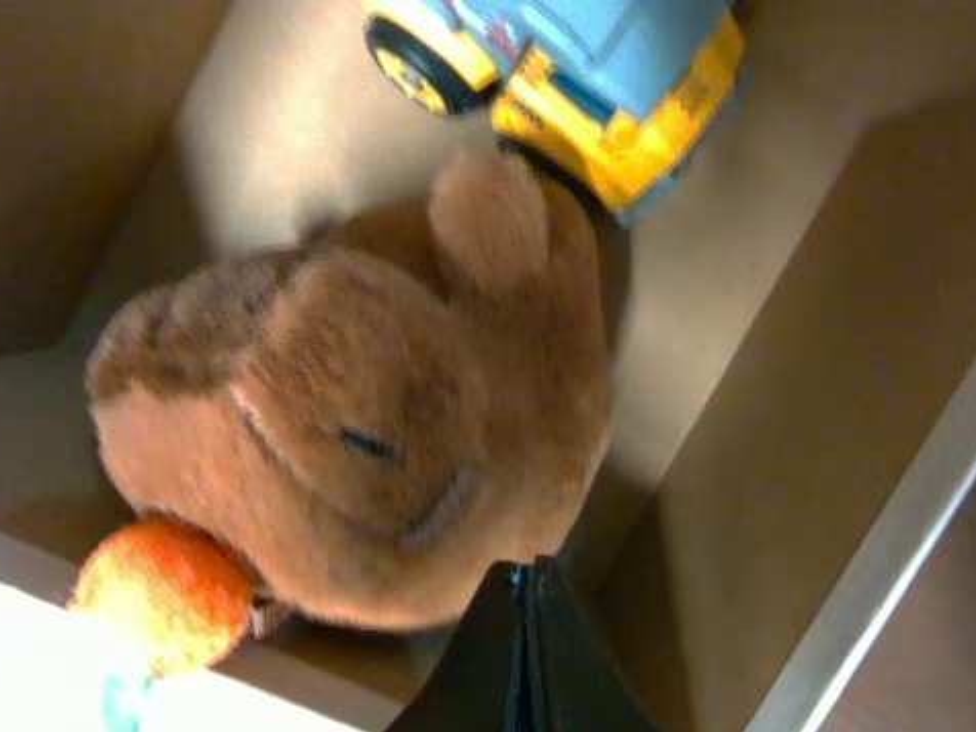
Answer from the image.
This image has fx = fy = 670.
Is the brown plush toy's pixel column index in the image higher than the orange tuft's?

yes

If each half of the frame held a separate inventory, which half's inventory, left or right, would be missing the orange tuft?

right

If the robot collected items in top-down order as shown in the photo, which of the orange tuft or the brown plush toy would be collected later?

the orange tuft

